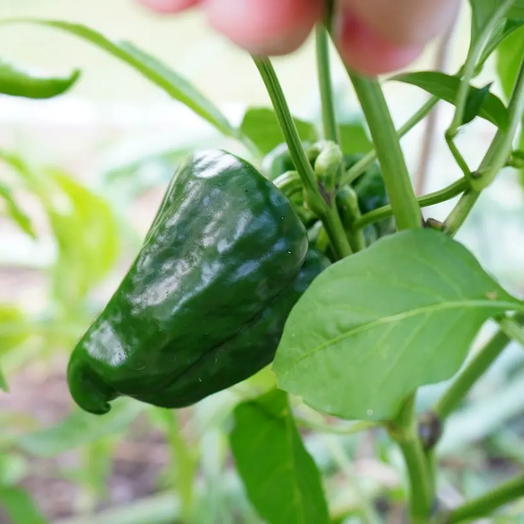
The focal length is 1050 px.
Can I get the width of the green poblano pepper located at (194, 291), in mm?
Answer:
roughly 47 mm
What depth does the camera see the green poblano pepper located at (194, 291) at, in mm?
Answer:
roughly 294 mm
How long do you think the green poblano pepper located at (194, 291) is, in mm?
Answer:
roughly 80 mm
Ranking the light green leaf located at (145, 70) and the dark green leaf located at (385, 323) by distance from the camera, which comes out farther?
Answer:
the light green leaf
